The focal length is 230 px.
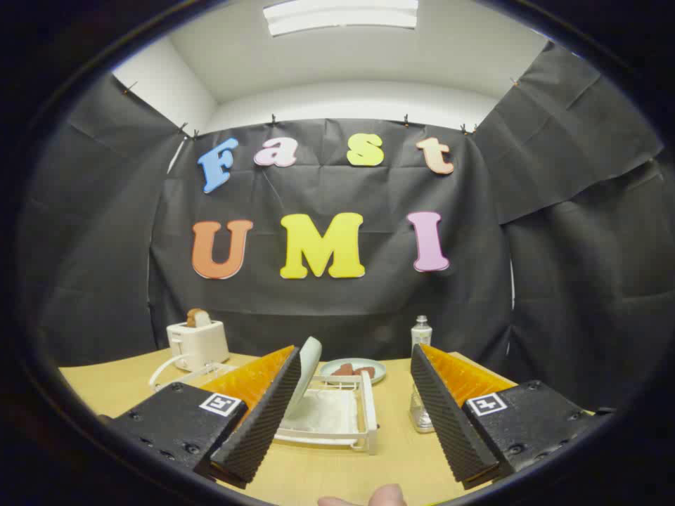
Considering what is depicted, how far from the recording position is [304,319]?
0.860 metres

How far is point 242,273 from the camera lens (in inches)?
35.59

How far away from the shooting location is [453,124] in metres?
1.103

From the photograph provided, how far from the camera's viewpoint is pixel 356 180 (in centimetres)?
100.7

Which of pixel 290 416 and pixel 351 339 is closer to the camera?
pixel 290 416

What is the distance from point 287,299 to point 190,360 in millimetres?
496

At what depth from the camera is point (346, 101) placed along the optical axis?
120.2cm

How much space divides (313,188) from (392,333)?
2.605ft

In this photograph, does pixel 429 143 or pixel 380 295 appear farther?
pixel 429 143

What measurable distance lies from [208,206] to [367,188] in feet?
2.563

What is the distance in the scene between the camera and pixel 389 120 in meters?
1.082

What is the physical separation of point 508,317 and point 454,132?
1.213 m

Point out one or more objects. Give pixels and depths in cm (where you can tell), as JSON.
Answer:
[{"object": "white dish rack", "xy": [352, 422], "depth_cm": 30.1}, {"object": "desk", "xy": [113, 386]}, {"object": "plate", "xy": [308, 369]}]

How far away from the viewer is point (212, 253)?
0.920 m

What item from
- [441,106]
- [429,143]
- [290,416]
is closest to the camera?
[290,416]

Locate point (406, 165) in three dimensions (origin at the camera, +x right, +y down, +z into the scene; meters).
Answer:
(0.331, -0.504, 1.014)

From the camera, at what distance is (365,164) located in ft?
3.358

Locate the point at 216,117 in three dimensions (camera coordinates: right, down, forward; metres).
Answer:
(-0.995, -1.222, 1.260)
